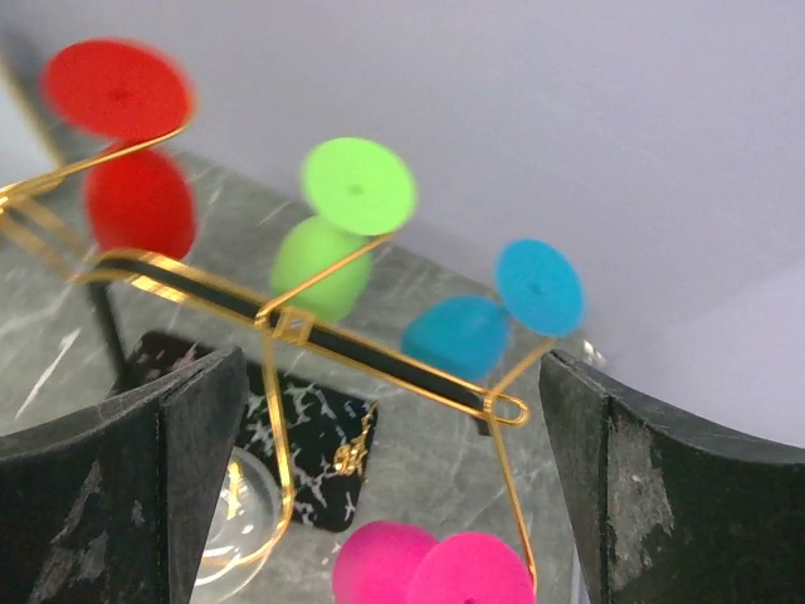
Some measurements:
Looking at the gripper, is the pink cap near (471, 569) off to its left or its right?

Right, no doubt.

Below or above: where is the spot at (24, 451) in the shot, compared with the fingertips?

In the shot, the spot at (24, 451) is below the fingertips.

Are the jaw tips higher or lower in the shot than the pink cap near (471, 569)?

In the shot, the jaw tips appear higher than the pink cap near (471, 569).

